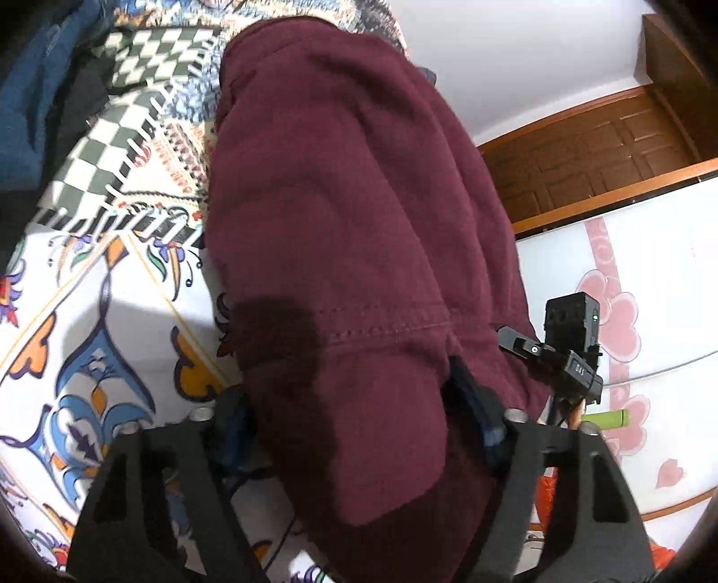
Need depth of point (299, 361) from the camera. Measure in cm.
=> approx. 8.0cm
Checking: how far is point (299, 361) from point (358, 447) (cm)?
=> approx. 3.3cm
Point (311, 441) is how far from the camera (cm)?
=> approx. 7.7cm
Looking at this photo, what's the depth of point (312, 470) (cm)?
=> approx. 7.6cm
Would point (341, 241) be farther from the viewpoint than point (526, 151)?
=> nope
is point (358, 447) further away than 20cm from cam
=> nope
